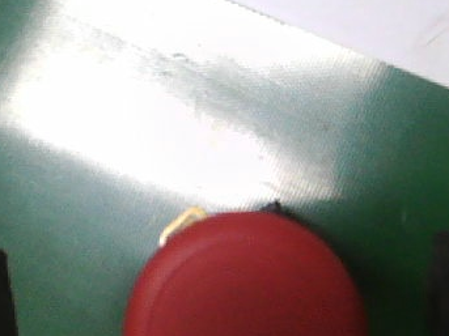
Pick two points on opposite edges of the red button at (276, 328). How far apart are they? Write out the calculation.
Real span ≈ 4.7 cm
Edges: (125, 328), (365, 328)
Apparent span = 365 − 125 = 240 px
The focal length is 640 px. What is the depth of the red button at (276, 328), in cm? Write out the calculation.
Distance from the camera = focal length × real span ÷ apparent span = 640 × 4.7 ÷ 240 = 12.5 cm
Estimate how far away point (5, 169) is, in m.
0.19
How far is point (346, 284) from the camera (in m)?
0.13
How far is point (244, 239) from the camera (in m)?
0.13
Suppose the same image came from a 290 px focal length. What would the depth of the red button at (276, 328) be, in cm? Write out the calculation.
Distance from the camera = focal length × real span ÷ apparent span = 290 × 4.7 ÷ 240 = 5.7 cm
